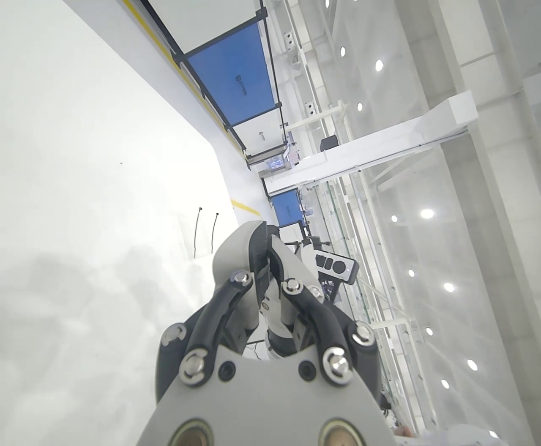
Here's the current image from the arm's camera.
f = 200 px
Depth check: which is nearer the camera, the surface at (447, 377) or the surface at (135, 353)?
Answer:
surface at (135, 353)
Does the surface at (204, 81) sit beyond the 20 feet mark from the camera? (Y/N)
Answer:
N
Camera-to-surface at (440, 104) range in feet? Number only.
Answer:
7.0
